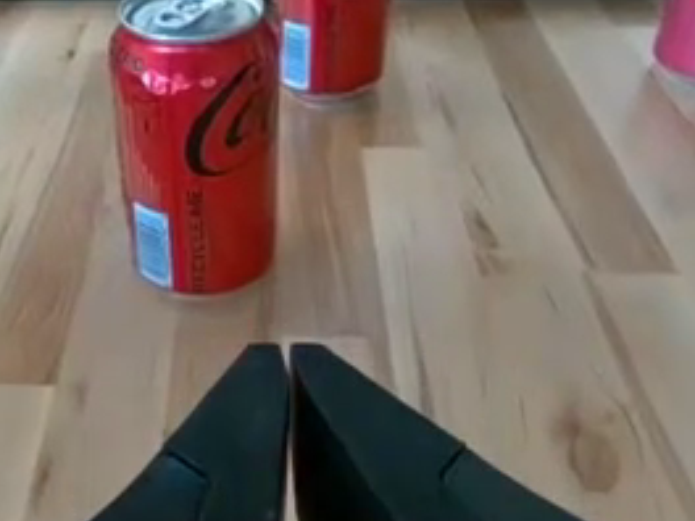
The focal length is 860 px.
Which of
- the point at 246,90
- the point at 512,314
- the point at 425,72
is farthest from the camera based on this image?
the point at 425,72

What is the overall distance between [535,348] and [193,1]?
193 millimetres

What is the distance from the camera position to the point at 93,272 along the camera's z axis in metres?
0.375

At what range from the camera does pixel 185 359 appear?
1.115 feet

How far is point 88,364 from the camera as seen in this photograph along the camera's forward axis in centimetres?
33.2

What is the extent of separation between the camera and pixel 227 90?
30.3cm

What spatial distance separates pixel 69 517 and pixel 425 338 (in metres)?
0.157

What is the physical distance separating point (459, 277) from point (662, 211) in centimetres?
11.7

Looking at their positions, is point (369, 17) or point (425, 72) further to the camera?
point (425, 72)

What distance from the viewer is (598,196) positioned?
44.7cm

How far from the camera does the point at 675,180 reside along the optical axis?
461 mm

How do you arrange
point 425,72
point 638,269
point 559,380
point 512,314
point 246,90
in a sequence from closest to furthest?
1. point 246,90
2. point 559,380
3. point 512,314
4. point 638,269
5. point 425,72

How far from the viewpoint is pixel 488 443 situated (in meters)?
0.321

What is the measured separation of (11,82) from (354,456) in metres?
0.494

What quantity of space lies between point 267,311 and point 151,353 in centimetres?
5.4

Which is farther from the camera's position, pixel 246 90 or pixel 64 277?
pixel 64 277

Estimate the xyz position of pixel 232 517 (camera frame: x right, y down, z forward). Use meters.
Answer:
(-0.009, 0.019, 0.063)

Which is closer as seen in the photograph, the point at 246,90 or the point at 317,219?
the point at 246,90

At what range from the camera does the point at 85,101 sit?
49.2 centimetres

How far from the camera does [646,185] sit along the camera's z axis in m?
0.456

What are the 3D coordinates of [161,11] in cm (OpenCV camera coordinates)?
(-6.9, -9.2, 30.6)

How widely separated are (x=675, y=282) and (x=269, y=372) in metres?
0.338

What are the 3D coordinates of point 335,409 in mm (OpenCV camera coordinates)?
(-1, 15, 86)
